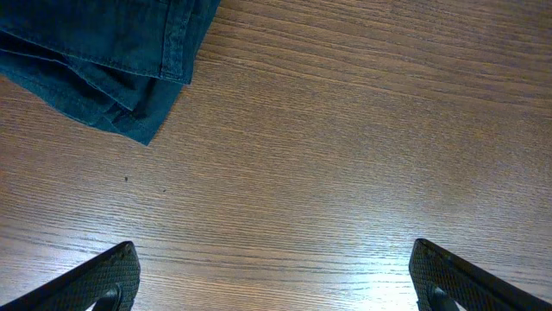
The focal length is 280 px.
(1) Estimate how far from the lens the navy cloth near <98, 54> is. In cm, please.
Solution: Roughly 16.0 cm from the viewpoint.
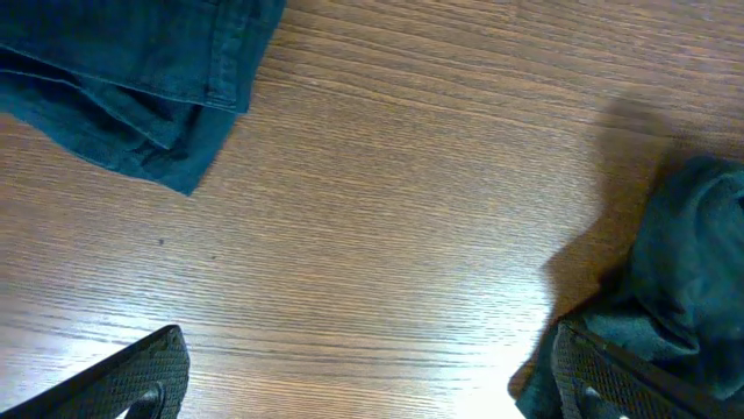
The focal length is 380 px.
(2) Estimate how far from the lens the dark cloth near <128, 71> is. In cm, please.
Solution: Roughly 15.8 cm from the viewpoint.
